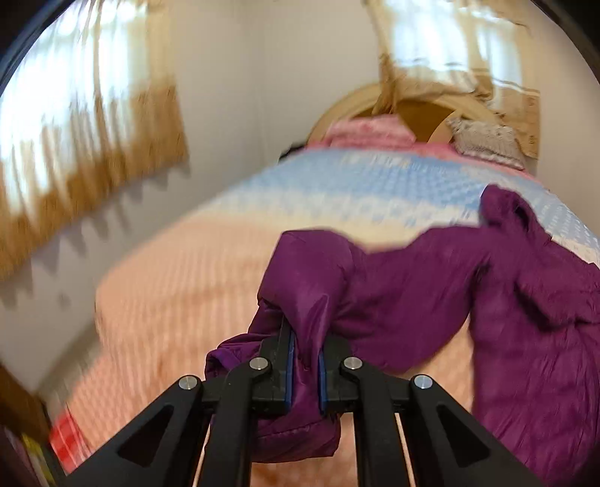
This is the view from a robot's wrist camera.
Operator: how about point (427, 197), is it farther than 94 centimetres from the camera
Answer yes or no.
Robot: no
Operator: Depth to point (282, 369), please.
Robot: ~7.4 centimetres
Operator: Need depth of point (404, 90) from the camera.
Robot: ~121.9 centimetres
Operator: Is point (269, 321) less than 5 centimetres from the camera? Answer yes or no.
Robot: no
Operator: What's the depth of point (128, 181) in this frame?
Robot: ~98.4 centimetres
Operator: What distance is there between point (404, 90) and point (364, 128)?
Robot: ~57.3 centimetres
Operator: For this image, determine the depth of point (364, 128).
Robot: ~118.4 centimetres
